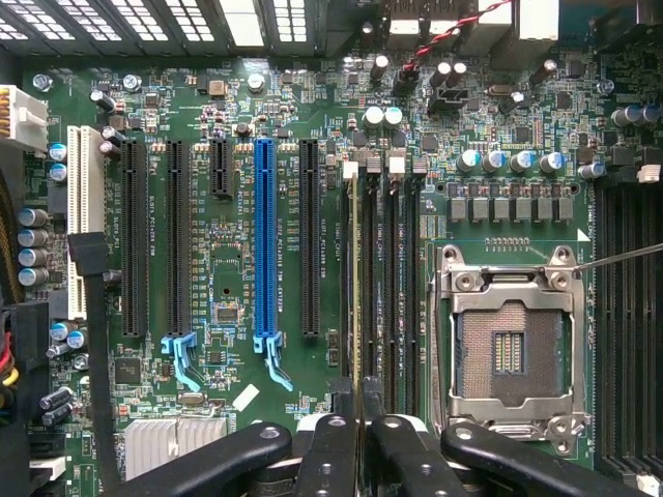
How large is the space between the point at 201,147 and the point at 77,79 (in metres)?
0.068

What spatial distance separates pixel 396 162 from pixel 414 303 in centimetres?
6.8

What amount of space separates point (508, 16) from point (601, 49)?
6.5 cm

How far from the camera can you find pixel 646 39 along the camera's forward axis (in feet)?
0.636

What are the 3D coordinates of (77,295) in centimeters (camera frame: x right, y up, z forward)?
(-11.2, -1.9, 17.9)

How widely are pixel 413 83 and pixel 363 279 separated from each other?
9.5 cm

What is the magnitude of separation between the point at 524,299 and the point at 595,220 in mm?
55

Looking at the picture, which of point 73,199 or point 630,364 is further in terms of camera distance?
point 630,364

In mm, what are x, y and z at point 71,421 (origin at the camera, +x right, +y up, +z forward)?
(-124, -81, 194)

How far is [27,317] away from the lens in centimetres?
17.8

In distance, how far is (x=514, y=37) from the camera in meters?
0.173

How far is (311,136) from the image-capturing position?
0.197 m

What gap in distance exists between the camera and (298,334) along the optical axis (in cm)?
19.6

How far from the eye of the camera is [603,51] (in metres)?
0.200

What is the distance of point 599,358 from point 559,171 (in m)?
0.095

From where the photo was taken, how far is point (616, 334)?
20.0 centimetres

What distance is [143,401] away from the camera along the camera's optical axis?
0.194 meters

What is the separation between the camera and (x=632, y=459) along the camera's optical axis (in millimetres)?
196

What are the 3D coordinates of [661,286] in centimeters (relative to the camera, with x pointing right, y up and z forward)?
(16.5, -1.6, 20.1)

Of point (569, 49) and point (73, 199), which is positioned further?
point (569, 49)
